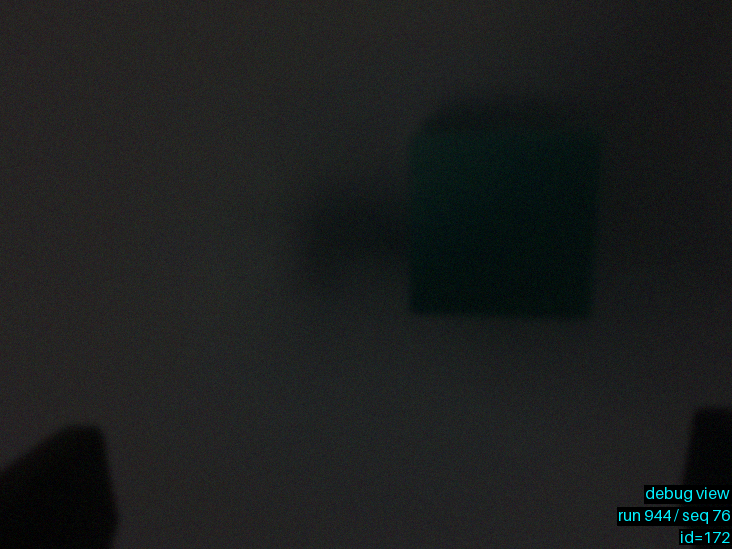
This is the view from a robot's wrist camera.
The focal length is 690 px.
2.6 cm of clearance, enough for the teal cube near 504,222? no
